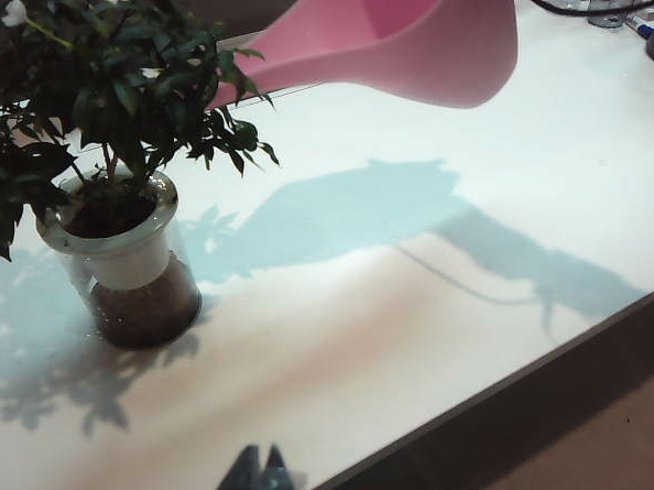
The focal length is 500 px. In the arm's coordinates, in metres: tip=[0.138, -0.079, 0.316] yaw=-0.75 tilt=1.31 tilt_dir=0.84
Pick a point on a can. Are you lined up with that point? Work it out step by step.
Can: pixel (412, 45)
Spot straight below the gripper: below the image
Offset right in the image ≈ 0.080 m
Offset up in the image ≈ 0.350 m
Image right, in the arm's axes = (cos(yaw), sin(yaw)) = (cos(-0.75), sin(-0.75)) = (0.732, -0.682)
Image up, in the arm's axes = (-sin(yaw), cos(yaw)) = (0.682, 0.732)
Move = offset right × image right + offset up × image up = 0.080 × (0.732, -0.682) + 0.350 × (0.682, 0.732) = (0.297, 0.202) m
New position = tip + move = (0.138, -0.079) + (0.297, 0.202) = (0.435, 0.123) m
Distance to move = √(0.297² + 0.202²) = 0.359 m
Lined up (within 0.02 m)? 0.359 ≥ 0.02, so no
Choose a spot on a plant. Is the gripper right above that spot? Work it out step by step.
Plant: pixel (127, 265)
Spot straight below the gripper: below the image
Offset right in the image ≈ -0.153 m
Offset up in the image ≈ 0.251 m
Image right, in the arm's axes = (cos(yaw), sin(yaw)) = (cos(-0.75), sin(-0.75)) = (0.732, -0.682)
Image up, in the arm's axes = (-sin(yaw), cos(yaw)) = (0.682, 0.732)
Move = offset right × image right + offset up × image up = -0.153 × (0.732, -0.682) + 0.251 × (0.682, 0.732) = (0.059, 0.288) m
New position = tip + move = (0.138, -0.079) + (0.059, 0.288) = (0.197, 0.209) m
Distance to move = √(0.059² + 0.288²) = 0.294 m
Lined up (within 0.02 m)? 0.294 ≥ 0.02, so no
